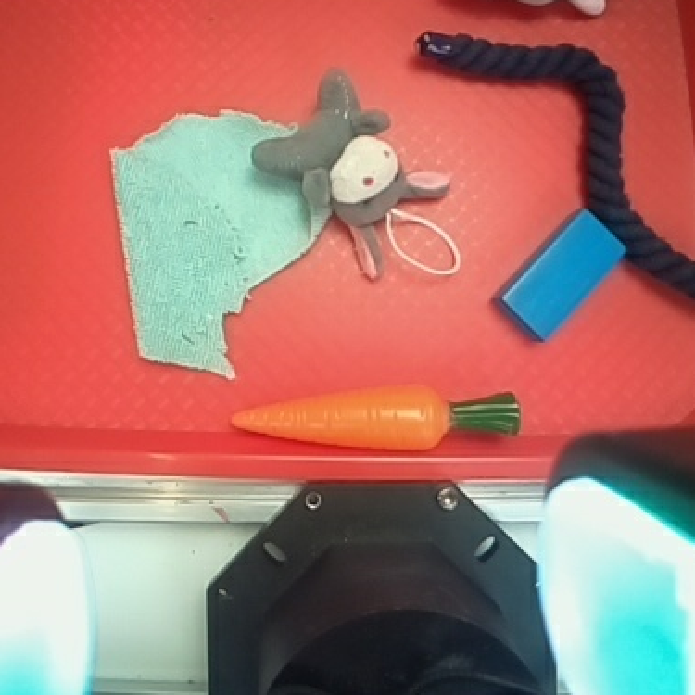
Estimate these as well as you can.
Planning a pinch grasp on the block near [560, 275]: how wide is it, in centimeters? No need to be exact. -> about 3 centimeters
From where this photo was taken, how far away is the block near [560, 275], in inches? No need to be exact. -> about 11 inches
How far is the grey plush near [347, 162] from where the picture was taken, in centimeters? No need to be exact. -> about 27 centimeters
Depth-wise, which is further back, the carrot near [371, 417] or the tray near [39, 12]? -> the tray
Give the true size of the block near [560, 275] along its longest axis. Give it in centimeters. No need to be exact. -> about 6 centimeters
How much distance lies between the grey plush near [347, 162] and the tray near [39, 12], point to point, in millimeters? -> about 185 millimeters
